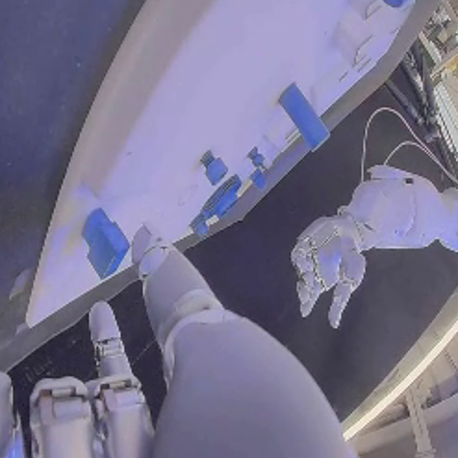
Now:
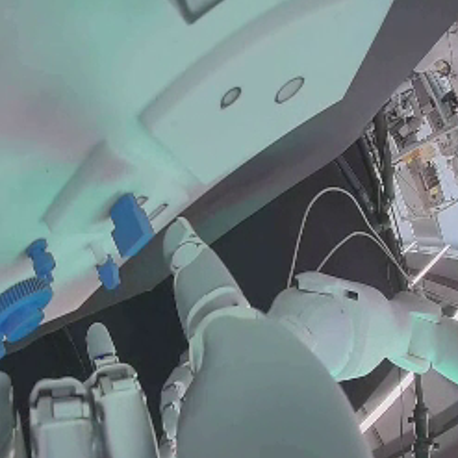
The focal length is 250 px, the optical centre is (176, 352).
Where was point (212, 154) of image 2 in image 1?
[321, 103]
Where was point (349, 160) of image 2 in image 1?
[395, 81]
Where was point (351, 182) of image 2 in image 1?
[399, 99]
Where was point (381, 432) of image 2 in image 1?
[455, 356]
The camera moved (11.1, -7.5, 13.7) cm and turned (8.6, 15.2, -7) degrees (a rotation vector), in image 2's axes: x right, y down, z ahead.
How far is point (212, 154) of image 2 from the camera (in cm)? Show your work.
Same point in image 1: (321, 103)
Lens distortion: too large to triangulate
Depth by eye: about 15.3 cm
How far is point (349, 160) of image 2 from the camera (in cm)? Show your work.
Same point in image 1: (395, 81)
Lens distortion: too large to triangulate
Depth by eye: about 51.4 cm
